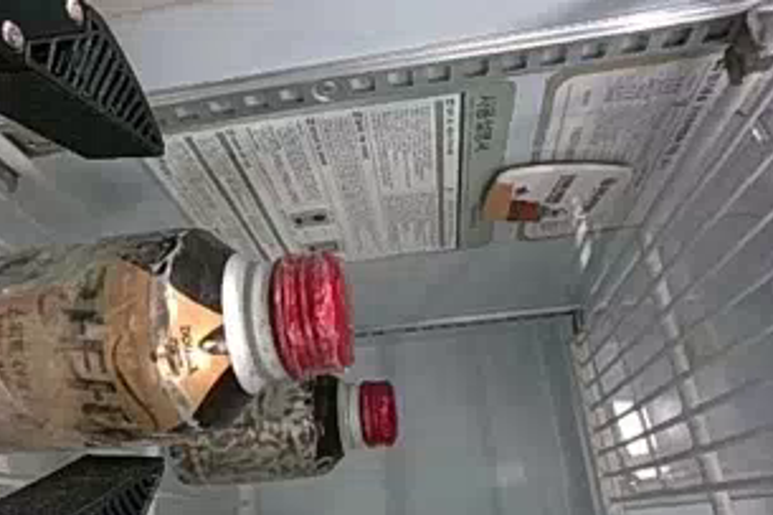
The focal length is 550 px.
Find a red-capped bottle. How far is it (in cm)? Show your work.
Location: (320, 419)
Opposite edges: (171, 454), (396, 412)
Apparent span = √((396 − 171)² + (454 − 412)²) = 229 px
Physical span ≈ 12.6 cm
Depth = focal length × physical span ÷ apparent span = 550 × 12.6 ÷ 229 = 30.3 cm
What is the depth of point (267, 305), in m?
0.16
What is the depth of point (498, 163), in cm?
26.1
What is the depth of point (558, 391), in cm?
45.4
